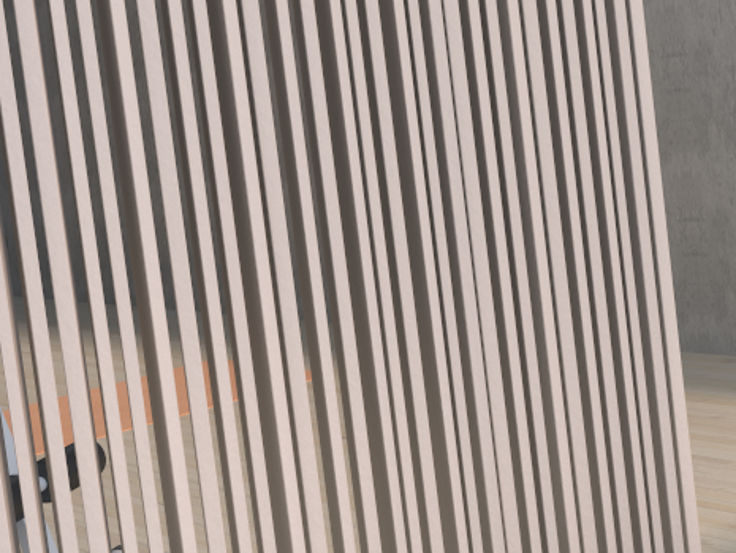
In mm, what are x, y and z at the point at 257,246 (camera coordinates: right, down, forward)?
(-105, -29, 1322)

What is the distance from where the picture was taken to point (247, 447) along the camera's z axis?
1.35 metres

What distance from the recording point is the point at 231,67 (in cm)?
130

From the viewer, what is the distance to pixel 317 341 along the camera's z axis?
4.52 ft

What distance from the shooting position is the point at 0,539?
3.83 feet

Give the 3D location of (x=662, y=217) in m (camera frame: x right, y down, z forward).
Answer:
(0.35, -0.07, 1.69)

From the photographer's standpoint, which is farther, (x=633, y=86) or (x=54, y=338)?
(x=54, y=338)

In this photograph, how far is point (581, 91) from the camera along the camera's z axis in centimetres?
160

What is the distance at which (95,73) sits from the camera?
1.21 metres

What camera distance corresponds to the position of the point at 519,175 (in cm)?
157

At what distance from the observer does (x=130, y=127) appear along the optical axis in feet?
4.04

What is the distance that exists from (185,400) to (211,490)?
331 cm

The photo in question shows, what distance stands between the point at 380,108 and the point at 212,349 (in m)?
0.31

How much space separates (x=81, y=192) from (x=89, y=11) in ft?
0.52

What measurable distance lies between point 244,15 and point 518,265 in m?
0.43

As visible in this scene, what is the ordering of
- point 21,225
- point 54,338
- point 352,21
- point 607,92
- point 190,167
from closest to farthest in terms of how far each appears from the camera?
point 21,225
point 190,167
point 352,21
point 607,92
point 54,338

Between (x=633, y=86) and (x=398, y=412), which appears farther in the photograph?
(x=633, y=86)

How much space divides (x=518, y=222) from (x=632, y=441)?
315 millimetres

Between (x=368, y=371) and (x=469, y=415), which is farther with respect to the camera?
(x=469, y=415)

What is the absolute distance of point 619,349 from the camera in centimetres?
166

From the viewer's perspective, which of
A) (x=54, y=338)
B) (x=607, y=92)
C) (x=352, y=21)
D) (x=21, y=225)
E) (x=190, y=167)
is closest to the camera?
(x=21, y=225)

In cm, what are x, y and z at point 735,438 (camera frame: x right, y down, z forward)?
(86, 38, 340)

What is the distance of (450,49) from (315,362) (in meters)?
0.36
